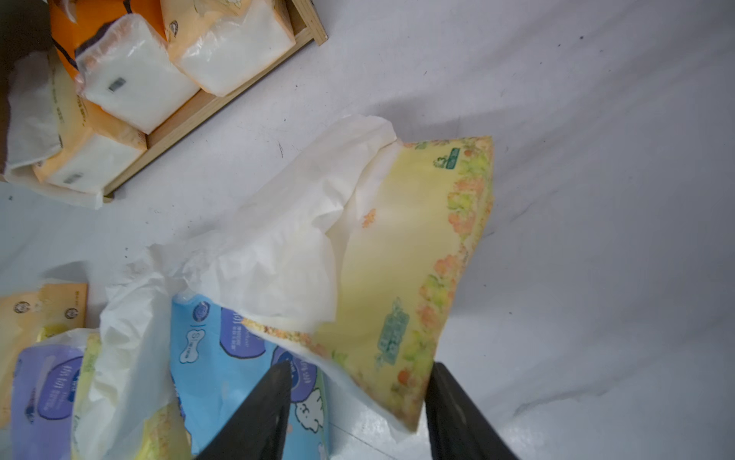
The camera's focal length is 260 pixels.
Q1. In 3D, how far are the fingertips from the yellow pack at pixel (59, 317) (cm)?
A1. Roughly 38.1 centimeters.

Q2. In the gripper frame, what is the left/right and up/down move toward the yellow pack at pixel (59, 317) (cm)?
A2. 33.1 centimeters left, 11.8 centimeters down.

